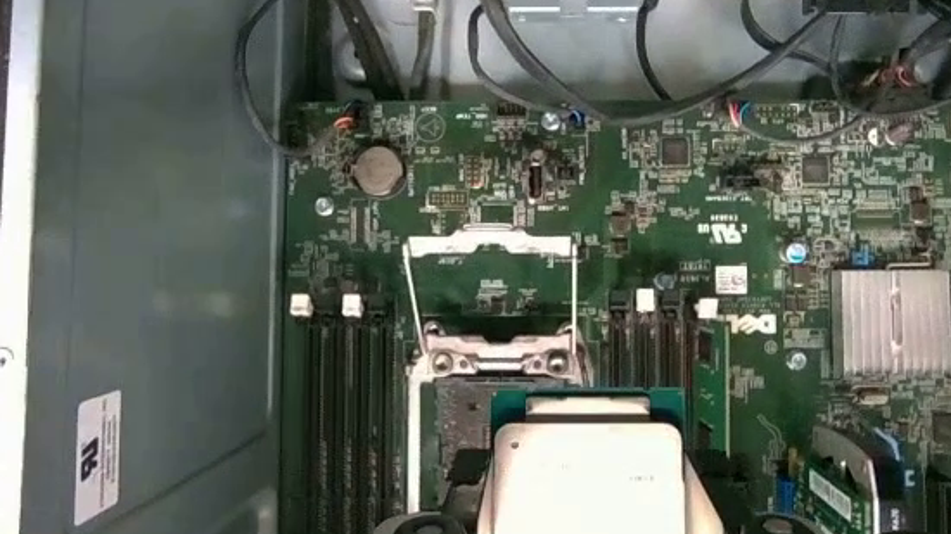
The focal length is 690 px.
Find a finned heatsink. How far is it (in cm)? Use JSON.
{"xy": [891, 322], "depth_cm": 27.0}
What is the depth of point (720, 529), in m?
0.118
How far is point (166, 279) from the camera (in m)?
0.204
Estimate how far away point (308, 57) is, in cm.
30.3
